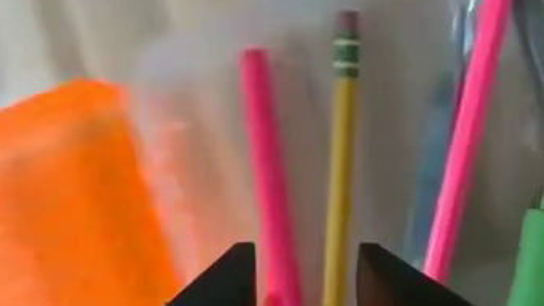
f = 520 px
To place the bright orange lid at pixel (13, 243) at the yellow pencil at pixel (346, 42), the robot would have to move it horizontally to the right in the image.
Vertical direction in the photo, the yellow pencil at pixel (346, 42) to the bright orange lid at pixel (13, 243): down.
